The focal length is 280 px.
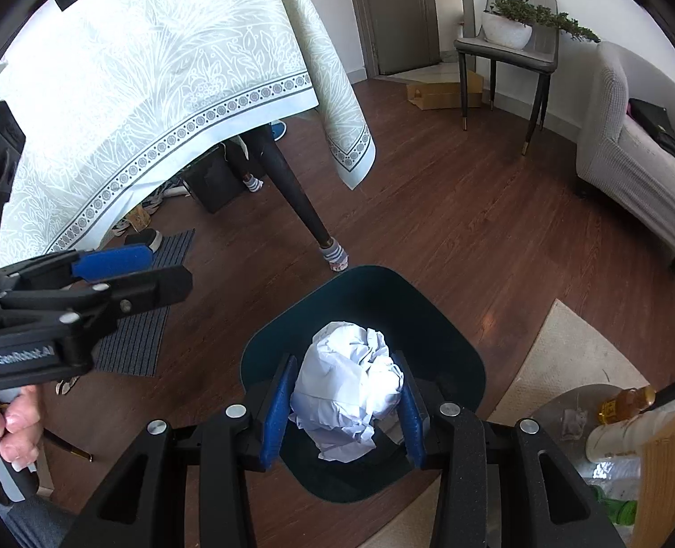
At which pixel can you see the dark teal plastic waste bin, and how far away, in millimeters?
(450, 352), 293 millimeters

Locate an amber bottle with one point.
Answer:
[626,401]

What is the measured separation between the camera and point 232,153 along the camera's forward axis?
2.730ft

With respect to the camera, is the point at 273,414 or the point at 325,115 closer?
the point at 273,414

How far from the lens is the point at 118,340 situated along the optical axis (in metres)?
0.711

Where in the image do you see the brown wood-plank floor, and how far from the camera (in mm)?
[454, 218], 724 mm

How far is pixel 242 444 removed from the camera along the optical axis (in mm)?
64

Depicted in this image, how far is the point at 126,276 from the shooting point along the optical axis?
0.093 meters

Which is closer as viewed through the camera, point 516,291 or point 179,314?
point 516,291

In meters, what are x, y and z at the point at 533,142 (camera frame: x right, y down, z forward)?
(0.893, -0.618, 0.912)

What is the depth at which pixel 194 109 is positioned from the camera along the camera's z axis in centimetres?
24.1

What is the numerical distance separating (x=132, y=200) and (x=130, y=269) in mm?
155

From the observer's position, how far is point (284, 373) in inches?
3.97

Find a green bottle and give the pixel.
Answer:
(615, 506)

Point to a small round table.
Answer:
(562, 410)

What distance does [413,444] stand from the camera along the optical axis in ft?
0.222

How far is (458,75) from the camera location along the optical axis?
1.587 meters

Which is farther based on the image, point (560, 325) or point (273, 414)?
point (560, 325)

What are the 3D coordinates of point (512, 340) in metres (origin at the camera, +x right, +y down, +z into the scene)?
(0.382, 0.141, 0.496)

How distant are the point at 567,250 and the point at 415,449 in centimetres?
83.4

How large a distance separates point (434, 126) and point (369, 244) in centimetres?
77.2

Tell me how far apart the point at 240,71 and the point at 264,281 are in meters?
0.555
